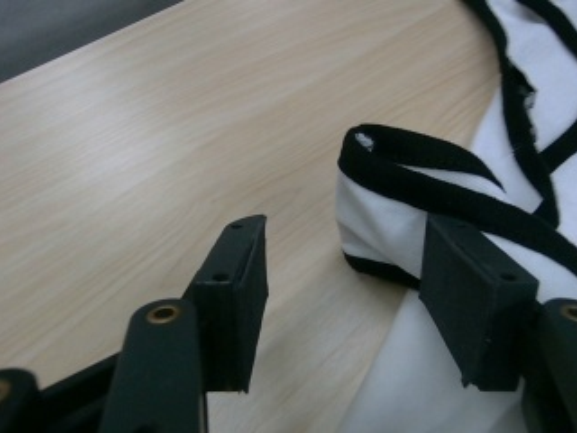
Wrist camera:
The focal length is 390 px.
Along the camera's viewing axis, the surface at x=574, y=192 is 14.0 cm out.
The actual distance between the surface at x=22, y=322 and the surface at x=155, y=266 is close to 4.8 cm.
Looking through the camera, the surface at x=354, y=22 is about 22.0 cm away.
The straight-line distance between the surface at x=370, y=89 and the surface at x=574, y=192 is 9.8 cm.
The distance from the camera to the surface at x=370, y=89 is 18.8 cm.
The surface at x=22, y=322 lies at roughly 14.2 cm from the camera.
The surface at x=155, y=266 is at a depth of 14.8 cm.
